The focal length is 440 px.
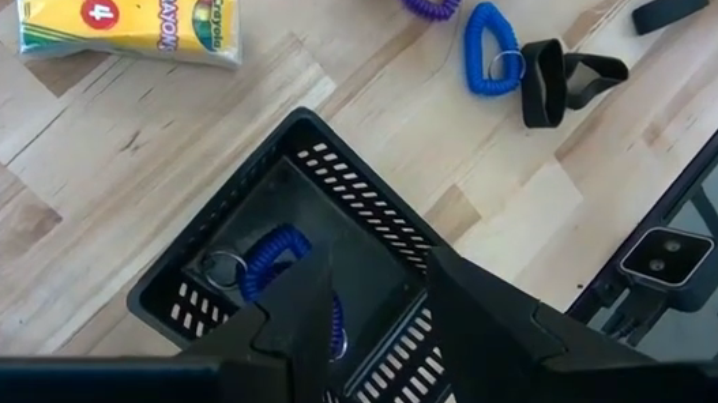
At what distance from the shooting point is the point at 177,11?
0.653 feet

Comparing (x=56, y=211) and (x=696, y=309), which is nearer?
(x=56, y=211)

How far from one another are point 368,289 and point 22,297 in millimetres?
183

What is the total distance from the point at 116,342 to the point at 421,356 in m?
0.17

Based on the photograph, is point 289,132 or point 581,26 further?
point 581,26

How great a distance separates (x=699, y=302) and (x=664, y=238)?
0.153 feet

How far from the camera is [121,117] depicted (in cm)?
21.7

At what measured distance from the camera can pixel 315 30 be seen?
0.25m

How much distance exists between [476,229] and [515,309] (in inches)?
9.02

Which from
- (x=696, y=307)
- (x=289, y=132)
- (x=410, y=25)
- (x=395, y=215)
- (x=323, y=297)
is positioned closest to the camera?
(x=323, y=297)

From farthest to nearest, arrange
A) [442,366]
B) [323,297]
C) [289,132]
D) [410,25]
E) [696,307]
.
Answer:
[696,307], [410,25], [442,366], [289,132], [323,297]

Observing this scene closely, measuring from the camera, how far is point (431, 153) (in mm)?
279

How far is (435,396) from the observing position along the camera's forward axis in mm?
233

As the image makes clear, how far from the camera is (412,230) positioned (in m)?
0.23

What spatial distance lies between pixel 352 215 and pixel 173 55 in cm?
12.8

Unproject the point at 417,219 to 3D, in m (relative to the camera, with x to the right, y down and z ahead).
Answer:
(0.028, 0.009, 0.218)

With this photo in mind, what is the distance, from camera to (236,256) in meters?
0.23

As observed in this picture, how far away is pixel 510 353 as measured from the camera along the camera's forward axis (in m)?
0.07

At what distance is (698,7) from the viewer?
1.068ft

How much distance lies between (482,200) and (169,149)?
195 mm

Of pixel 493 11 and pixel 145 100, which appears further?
pixel 493 11

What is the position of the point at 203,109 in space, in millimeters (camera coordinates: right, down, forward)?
(-83, -49, 230)

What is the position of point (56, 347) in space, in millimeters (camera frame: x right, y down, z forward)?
(-154, 74, 216)
